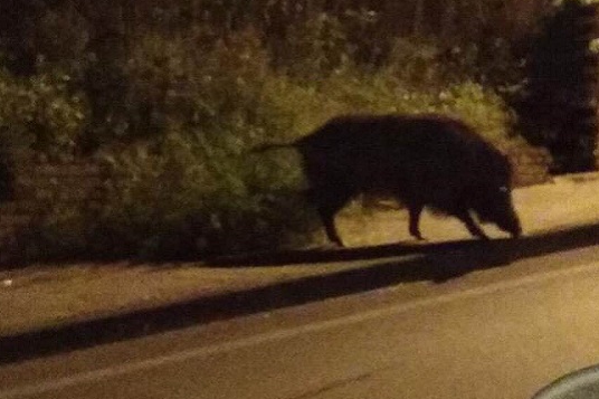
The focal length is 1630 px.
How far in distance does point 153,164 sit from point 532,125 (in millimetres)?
6522

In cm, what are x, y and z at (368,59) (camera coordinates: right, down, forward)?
(77, -156, 1822)

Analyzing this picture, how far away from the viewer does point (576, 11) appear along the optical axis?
19.0 meters

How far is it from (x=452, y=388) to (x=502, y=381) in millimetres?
286

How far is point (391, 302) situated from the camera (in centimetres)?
1076

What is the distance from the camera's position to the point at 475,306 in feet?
34.2

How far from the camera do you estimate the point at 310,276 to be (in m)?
11.2

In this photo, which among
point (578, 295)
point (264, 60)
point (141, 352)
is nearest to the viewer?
point (141, 352)

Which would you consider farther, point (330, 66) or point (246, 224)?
point (330, 66)

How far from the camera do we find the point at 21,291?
10.8m

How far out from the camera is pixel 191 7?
54.2ft

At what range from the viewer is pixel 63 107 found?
543 inches

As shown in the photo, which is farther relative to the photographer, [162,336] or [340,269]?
[340,269]

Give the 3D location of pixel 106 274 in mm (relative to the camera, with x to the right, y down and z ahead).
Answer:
(-1356, 527, 11473)

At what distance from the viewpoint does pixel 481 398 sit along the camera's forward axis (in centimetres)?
757

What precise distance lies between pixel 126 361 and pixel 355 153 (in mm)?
4450

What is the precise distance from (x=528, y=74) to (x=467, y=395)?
40.0 feet

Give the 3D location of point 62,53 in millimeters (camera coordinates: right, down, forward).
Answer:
(-2137, -1318, 14677)

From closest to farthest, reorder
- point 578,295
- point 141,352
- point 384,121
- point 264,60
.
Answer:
1. point 141,352
2. point 578,295
3. point 384,121
4. point 264,60

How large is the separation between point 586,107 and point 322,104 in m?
3.95

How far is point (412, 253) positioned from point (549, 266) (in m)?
1.04

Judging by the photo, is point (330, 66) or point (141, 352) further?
point (330, 66)

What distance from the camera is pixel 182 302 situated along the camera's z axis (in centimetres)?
1019
